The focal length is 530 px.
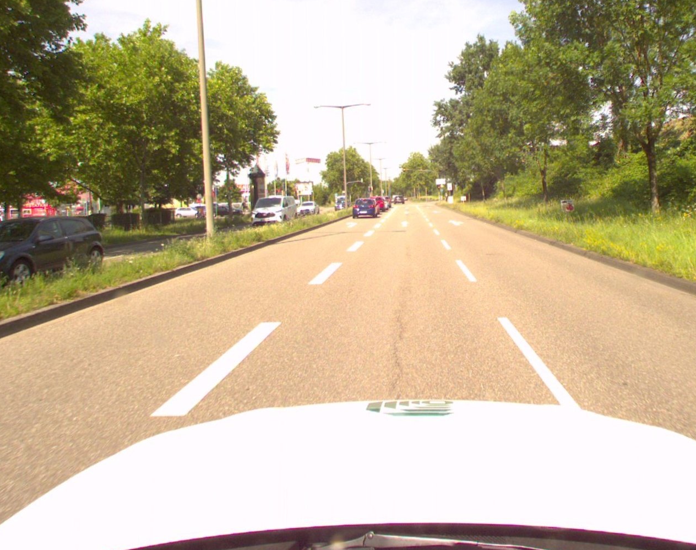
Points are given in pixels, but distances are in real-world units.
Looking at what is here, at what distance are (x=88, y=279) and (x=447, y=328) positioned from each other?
21.9 ft

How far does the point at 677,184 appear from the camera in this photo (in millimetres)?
19951

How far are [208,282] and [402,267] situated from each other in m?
4.07

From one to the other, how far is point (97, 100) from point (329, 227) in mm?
12568

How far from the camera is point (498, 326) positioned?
6223 mm

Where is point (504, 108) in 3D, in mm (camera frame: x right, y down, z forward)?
(8972, -9287, 28770)

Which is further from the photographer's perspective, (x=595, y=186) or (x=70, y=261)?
(x=595, y=186)

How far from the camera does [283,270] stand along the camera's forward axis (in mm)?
11959

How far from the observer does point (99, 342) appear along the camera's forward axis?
6388 mm

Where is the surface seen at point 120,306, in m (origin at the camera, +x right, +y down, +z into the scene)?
(-3.32, 0.41, 8.49)

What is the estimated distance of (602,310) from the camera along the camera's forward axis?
6.79 meters

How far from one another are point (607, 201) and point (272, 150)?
26891 mm

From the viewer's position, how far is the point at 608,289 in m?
8.25

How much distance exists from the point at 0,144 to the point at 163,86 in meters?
9.29

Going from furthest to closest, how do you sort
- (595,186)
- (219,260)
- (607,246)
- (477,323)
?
(595,186) → (219,260) → (607,246) → (477,323)

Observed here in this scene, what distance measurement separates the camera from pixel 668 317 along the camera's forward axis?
6297 mm

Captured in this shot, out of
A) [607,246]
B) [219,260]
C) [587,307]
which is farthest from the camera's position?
[219,260]

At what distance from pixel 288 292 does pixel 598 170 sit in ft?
111

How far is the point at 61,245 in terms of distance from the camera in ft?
41.4

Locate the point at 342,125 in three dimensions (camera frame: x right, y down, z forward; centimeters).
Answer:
(-35, -1361, 4831)

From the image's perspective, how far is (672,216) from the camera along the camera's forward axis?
16.2m

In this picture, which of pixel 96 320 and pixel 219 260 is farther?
pixel 219 260
